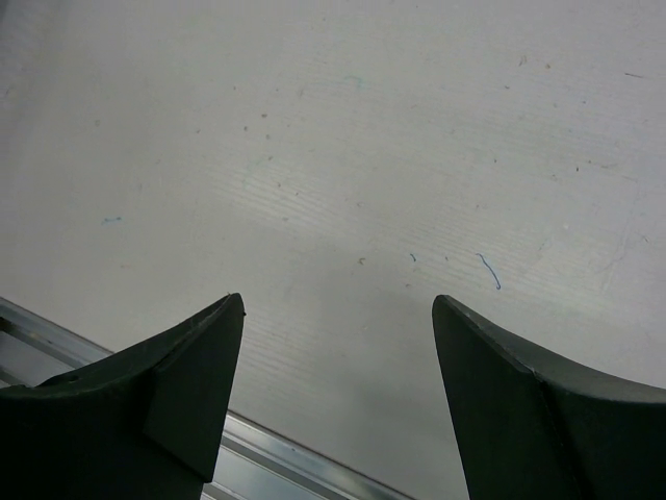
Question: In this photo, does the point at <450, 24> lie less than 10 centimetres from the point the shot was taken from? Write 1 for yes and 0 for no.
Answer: 0

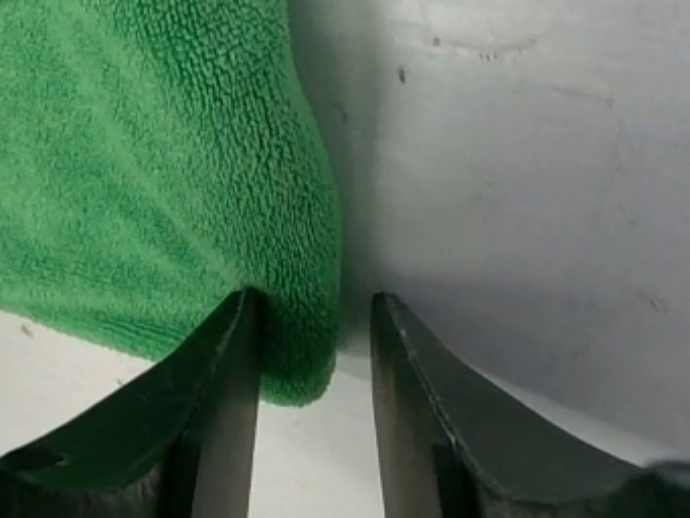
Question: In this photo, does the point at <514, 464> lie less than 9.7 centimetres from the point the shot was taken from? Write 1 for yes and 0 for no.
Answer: 1

